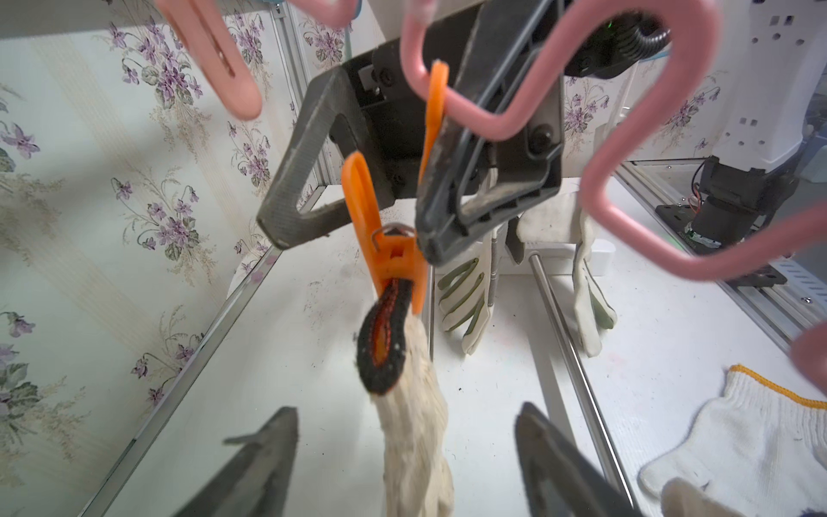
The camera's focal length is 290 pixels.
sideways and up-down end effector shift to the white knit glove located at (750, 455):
right by 30.3 cm, down by 17.5 cm
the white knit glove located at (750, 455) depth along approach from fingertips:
9.1 cm
